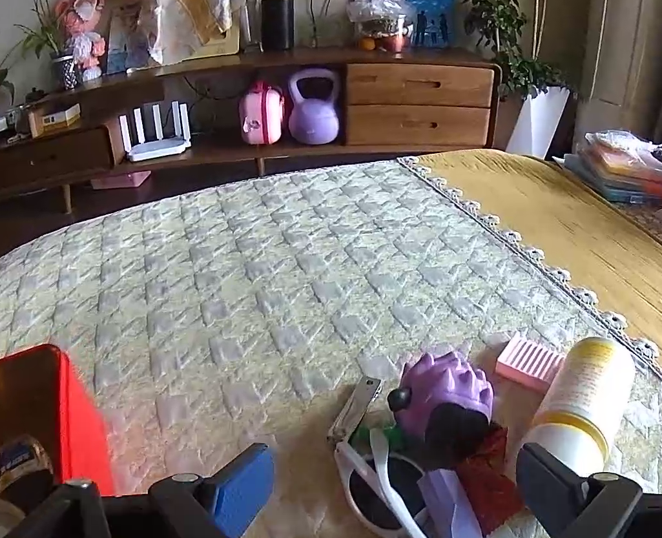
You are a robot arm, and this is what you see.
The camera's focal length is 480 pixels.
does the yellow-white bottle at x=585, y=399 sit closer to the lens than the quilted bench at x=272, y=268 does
Yes.
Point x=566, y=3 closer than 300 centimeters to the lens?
Yes.
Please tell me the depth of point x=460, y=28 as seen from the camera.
Depth: 166.2 centimeters.
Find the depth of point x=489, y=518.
It's about 18.6 centimeters away.
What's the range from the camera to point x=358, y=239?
About 43.3 centimeters from the camera.
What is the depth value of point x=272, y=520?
It's roughly 21.0 centimeters from the lens.
